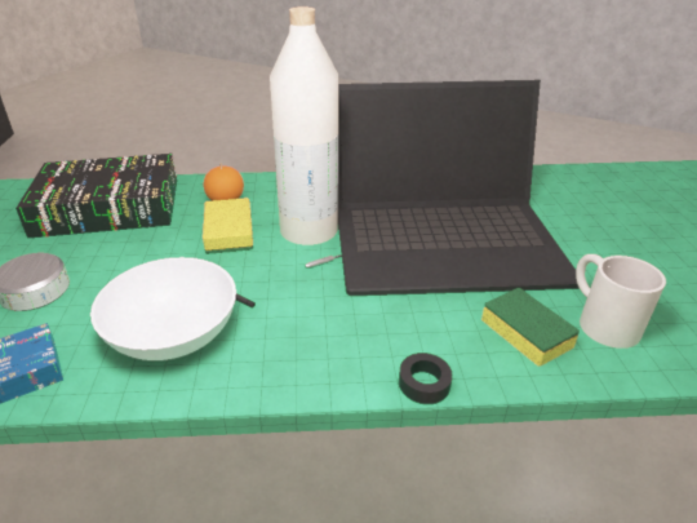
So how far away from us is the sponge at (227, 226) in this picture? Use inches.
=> 29.9 in
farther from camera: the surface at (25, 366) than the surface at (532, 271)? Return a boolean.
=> false
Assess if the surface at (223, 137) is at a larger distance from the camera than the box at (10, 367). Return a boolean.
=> true
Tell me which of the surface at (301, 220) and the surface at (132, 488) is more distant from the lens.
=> the surface at (132, 488)
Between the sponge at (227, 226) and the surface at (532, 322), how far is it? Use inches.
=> 16.7 in
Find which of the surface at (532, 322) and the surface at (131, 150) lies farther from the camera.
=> the surface at (131, 150)
